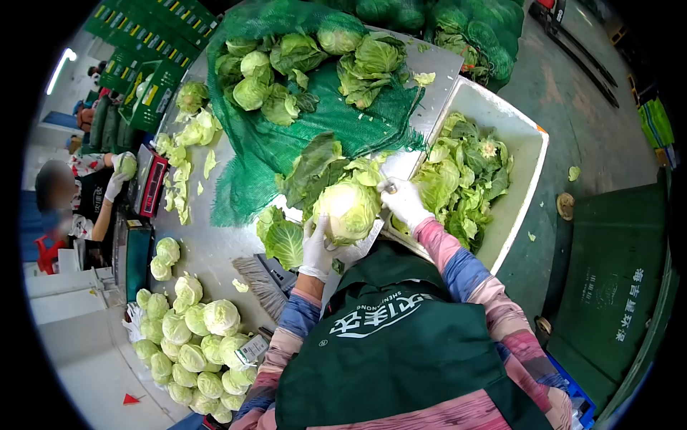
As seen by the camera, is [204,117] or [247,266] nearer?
[247,266]

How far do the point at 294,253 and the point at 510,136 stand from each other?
977 millimetres

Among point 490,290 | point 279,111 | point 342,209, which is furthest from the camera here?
point 279,111

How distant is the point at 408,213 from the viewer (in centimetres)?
41.2

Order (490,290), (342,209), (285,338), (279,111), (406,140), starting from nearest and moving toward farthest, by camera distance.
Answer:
(490,290) < (285,338) < (342,209) < (406,140) < (279,111)

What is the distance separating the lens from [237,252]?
0.65 m

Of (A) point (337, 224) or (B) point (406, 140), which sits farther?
(B) point (406, 140)

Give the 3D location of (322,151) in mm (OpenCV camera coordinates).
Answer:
(-79, -172, 545)

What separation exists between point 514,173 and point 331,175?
79.2 cm

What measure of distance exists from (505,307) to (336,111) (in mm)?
627

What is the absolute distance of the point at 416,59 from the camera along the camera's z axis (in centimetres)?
55.1

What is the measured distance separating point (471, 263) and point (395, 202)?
7.43 inches

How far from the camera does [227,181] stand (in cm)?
63.9

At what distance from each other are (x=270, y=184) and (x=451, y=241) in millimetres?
500

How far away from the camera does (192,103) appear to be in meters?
0.65

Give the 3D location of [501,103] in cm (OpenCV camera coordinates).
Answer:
(55.6, -43.0, 59.2)

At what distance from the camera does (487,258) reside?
0.65 metres

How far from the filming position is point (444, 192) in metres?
0.70

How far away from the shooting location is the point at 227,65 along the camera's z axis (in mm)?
531

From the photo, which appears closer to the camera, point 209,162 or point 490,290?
point 490,290

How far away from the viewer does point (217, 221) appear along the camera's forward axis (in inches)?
23.16

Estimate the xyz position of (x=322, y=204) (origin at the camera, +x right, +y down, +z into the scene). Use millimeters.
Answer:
(-63, -29, 462)

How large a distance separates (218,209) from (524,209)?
1007mm
